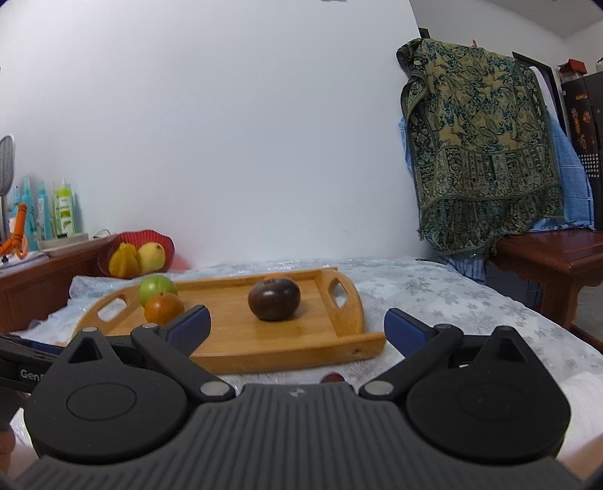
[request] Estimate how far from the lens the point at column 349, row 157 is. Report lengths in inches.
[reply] About 30.4 inches.
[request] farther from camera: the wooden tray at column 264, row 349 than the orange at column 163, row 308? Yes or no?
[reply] No.
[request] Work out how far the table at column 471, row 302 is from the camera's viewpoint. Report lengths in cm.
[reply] About 34.9 centimeters.
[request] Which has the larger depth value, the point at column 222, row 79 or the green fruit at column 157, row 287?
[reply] The point at column 222, row 79.
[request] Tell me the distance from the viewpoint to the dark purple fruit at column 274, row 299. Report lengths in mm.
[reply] About 327 millimeters.
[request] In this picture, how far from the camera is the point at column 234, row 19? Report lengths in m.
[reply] About 0.692 meters.
